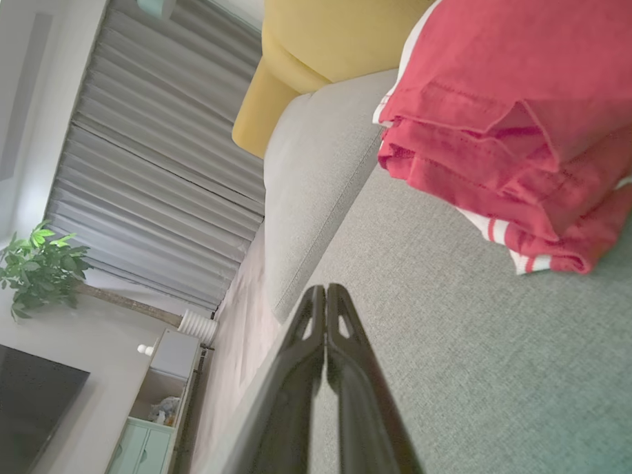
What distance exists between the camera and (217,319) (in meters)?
3.732

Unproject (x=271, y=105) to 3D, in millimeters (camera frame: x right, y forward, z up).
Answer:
(-338, 2717, 1004)

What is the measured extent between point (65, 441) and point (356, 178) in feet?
8.733

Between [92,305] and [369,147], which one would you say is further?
[92,305]

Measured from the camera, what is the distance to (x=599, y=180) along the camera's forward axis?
10.9 cm

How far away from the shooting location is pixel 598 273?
125 mm

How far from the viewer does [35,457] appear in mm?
1822

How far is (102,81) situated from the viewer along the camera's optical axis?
324.3 centimetres

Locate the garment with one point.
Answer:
(542, 131)

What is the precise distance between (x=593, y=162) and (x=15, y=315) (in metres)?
3.732

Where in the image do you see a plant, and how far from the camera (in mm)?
(43, 268), 2888 mm

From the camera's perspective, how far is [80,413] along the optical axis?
2276mm

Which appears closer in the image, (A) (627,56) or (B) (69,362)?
(A) (627,56)

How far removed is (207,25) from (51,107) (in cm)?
160.6

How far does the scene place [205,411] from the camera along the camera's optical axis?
91.85 inches

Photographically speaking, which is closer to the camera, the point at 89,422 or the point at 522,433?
the point at 522,433

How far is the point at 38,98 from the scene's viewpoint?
3.120 m

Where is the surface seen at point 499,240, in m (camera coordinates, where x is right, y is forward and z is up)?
(0.087, 0.160, -0.002)

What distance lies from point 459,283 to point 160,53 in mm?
3784
